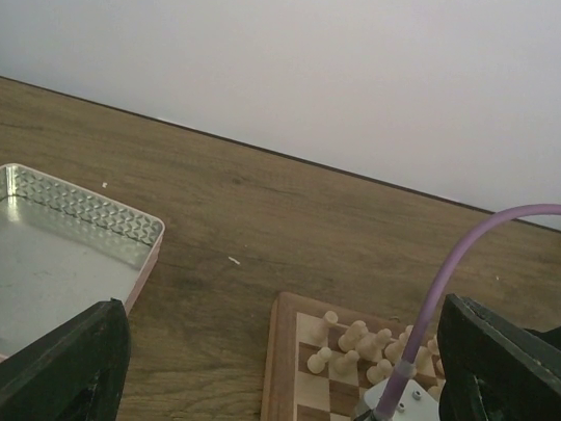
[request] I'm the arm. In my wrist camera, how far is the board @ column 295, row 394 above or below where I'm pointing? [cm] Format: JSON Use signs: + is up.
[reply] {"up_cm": -25.0}
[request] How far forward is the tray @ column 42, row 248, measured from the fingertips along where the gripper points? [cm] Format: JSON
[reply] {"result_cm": 25.9}
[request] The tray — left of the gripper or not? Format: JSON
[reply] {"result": true}
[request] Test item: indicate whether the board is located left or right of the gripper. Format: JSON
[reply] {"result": "right"}
